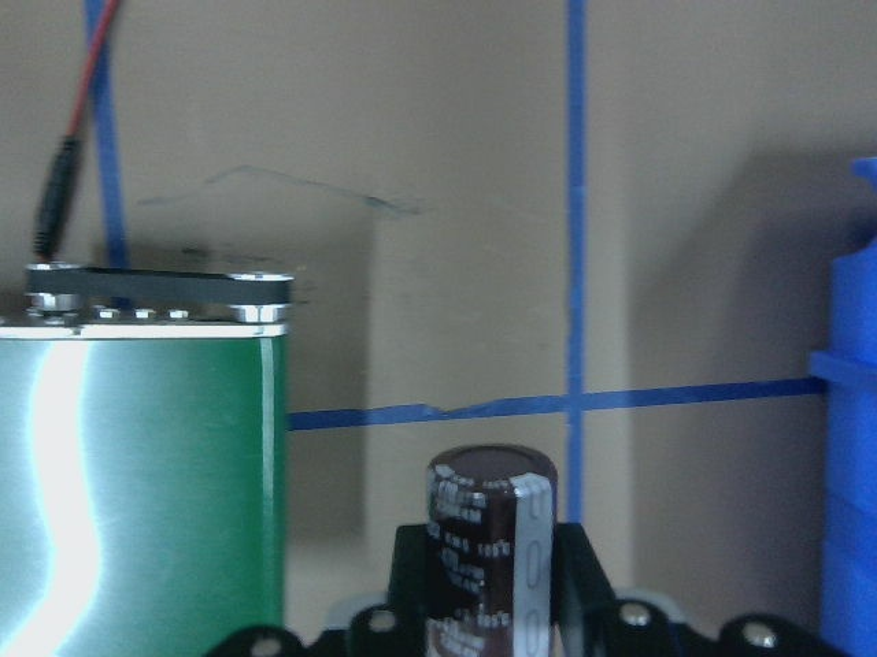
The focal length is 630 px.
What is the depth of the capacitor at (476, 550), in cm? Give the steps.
Actual size ~ 2.8 cm
Opposite edges: (426, 550), (551, 550)
Size in the image = 551 - 426 = 125 px
Distance from the camera = focal length * actual size / size in the image = 630 * 2.8 / 125 = 14.1 cm
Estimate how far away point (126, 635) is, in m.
0.279
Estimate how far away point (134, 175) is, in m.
0.313
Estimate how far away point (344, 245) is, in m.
0.327
